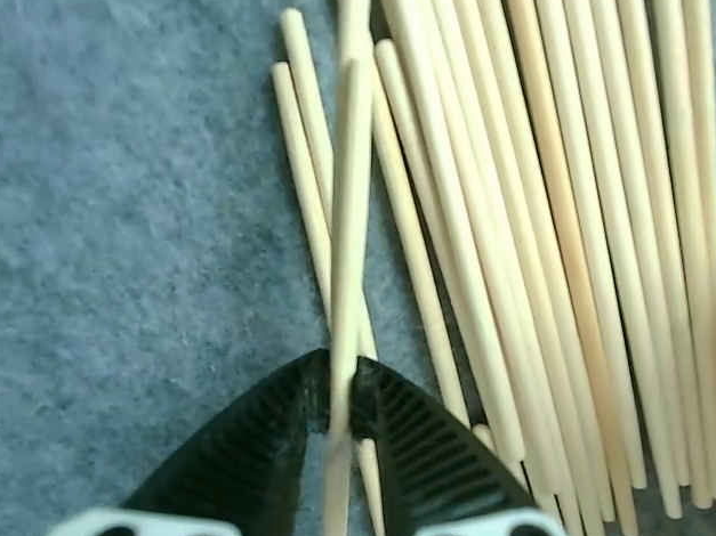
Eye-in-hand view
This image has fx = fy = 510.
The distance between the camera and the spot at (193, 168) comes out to 13.2 cm.
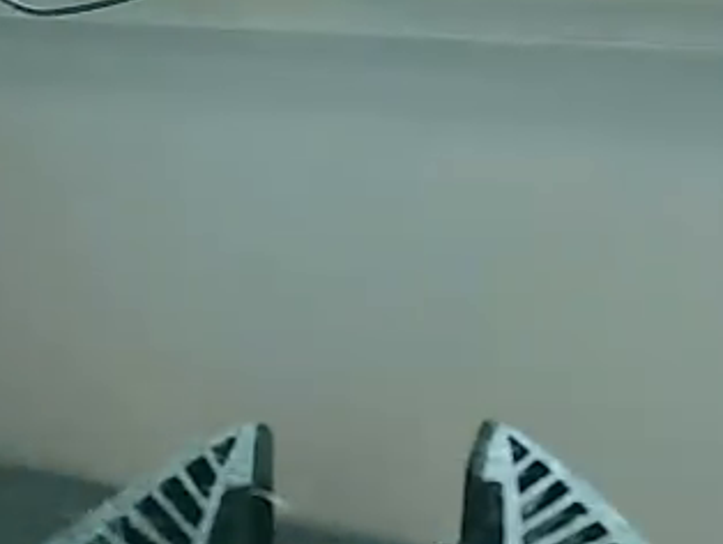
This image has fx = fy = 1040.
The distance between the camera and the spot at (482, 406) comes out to 45.0 cm.
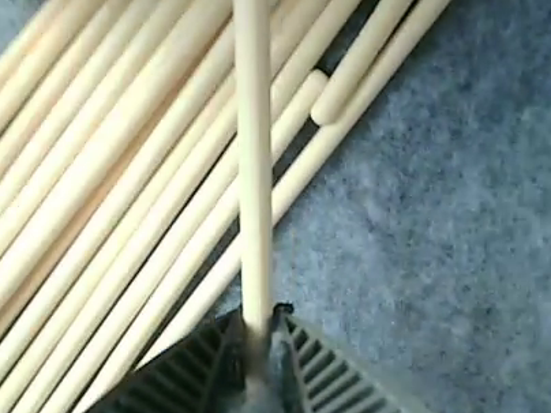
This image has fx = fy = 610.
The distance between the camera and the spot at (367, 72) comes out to 14.1 cm.
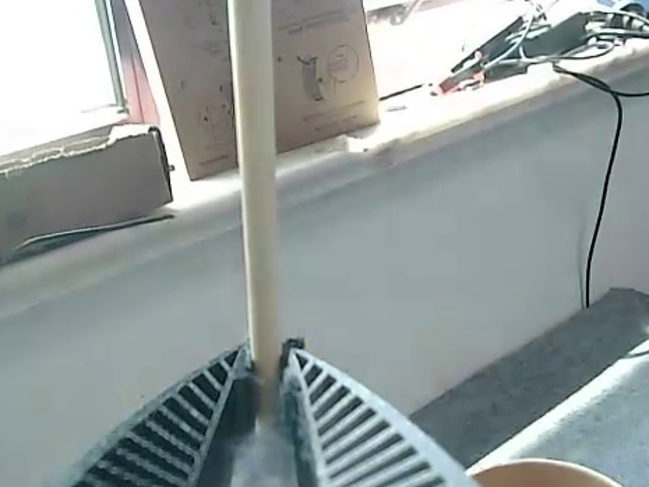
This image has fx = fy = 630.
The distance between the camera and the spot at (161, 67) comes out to 46.8 cm.
